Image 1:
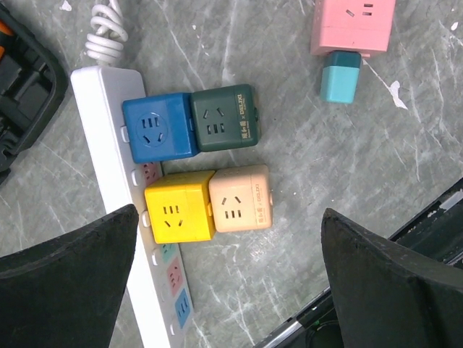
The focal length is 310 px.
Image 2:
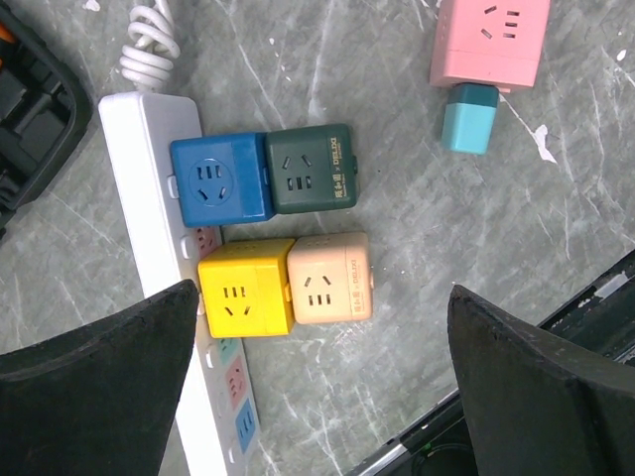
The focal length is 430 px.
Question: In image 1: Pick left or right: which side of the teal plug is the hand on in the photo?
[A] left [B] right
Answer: [A] left

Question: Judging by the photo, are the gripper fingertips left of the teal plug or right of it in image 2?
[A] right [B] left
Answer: [B] left

